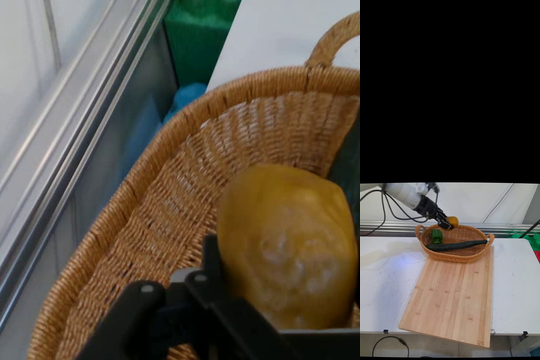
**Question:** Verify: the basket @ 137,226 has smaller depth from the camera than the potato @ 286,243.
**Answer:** No

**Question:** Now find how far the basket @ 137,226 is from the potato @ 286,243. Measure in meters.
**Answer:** Roughly 0.229 m

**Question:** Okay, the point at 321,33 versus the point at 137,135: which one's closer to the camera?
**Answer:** The point at 321,33

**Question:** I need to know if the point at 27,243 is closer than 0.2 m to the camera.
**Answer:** No

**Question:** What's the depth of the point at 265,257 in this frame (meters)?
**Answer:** Roughly 0.146 m

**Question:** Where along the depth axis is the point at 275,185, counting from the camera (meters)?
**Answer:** Roughly 0.161 m

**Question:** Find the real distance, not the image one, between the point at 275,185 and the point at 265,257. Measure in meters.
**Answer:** Roughly 0.028 m

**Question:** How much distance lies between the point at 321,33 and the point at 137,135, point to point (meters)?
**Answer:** Roughly 0.297 m

